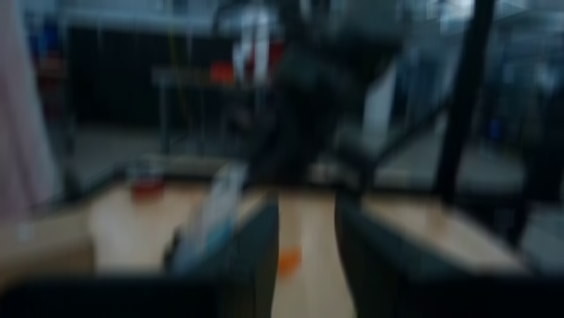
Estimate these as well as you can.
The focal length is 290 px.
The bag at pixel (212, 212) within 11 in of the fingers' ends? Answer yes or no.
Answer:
Yes.
